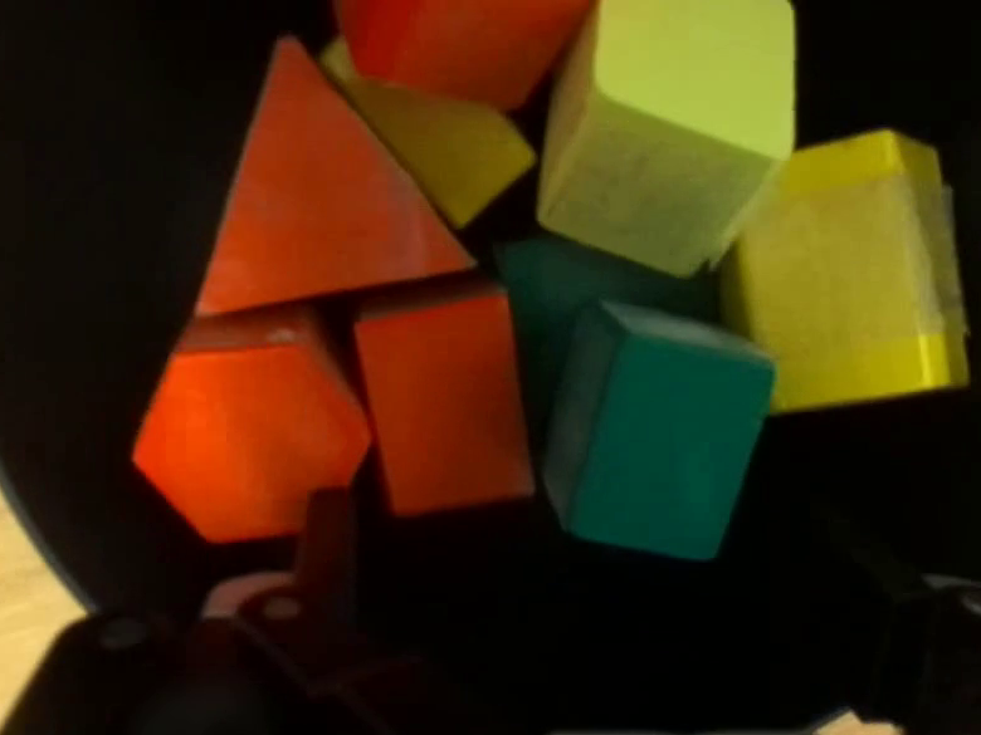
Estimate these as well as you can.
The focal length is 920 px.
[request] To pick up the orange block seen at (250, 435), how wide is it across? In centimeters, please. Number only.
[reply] 3.9
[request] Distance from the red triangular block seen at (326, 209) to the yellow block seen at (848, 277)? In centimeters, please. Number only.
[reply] 8.1
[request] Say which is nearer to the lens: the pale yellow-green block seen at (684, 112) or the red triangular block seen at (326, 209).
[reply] pale yellow-green block
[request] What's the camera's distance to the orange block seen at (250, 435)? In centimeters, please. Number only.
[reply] 15.1
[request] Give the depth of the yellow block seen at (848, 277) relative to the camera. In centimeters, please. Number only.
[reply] 14.0
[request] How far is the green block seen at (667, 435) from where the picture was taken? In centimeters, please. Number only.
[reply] 13.3
